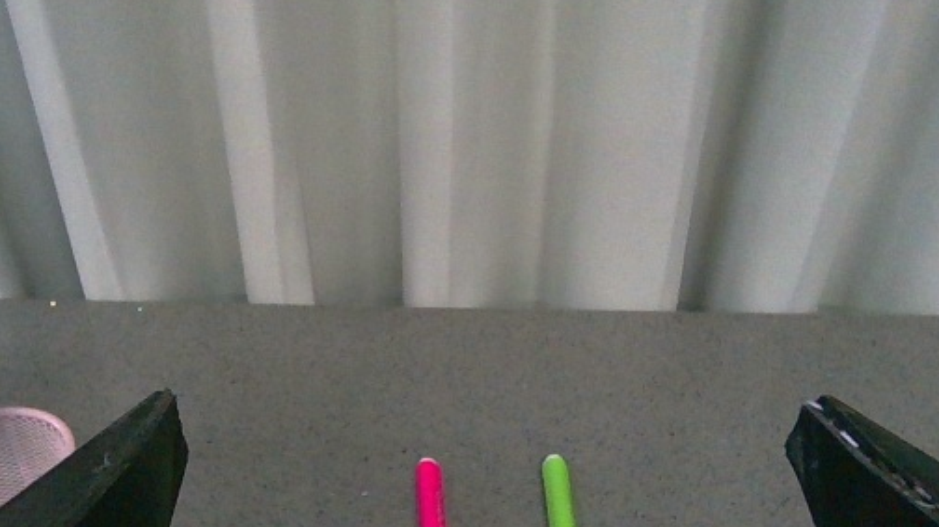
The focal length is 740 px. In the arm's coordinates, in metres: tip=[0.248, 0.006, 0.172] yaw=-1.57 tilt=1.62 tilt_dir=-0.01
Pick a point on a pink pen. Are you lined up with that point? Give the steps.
Pink pen: pixel (429, 485)
Going straight down, the gripper lands: below the picture
Offset right in the picture ≈ -0.007 m
Offset up in the picture ≈ 0.264 m
Picture right, in the arm's axes = (cos(yaw), sin(yaw)) = (cos(-1.57), sin(-1.57)) = (0.001, -1.000)
Picture up, in the arm's axes = (-sin(yaw), cos(yaw)) = (1.000, 0.001)
Move = offset right × picture right + offset up × picture up = -0.007 × (0.001, -1.000) + 0.264 × (1.000, 0.001) = (0.264, 0.007) m
New position = tip + move = (0.248, 0.006) + (0.264, 0.007) = (0.512, 0.013) m
Length of the move = √(0.264² + 0.007²) = 0.264 m
Lined up (within 0.02 m)? 0.264 ≥ 0.02, so no
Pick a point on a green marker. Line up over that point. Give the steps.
Green marker: pixel (557, 494)
Going straight down, the gripper lands: below the picture
Offset right in the picture ≈ 0.071 m
Offset up in the picture ≈ 0.255 m
Picture right, in the arm's axes = (cos(yaw), sin(yaw)) = (cos(-1.57), sin(-1.57)) = (0.001, -1.000)
Picture up, in the arm's axes = (-sin(yaw), cos(yaw)) = (1.000, 0.001)
Move = offset right × picture right + offset up × picture up = 0.071 × (0.001, -1.000) + 0.255 × (1.000, 0.001) = (0.255, -0.071) m
New position = tip + move = (0.248, 0.006) + (0.255, -0.071) = (0.503, -0.065) m
Length of the move = √(0.255² + (-0.071)²) = 0.265 m
Lined up before moving (within 0.02 m)? 0.265 ≥ 0.02, so no
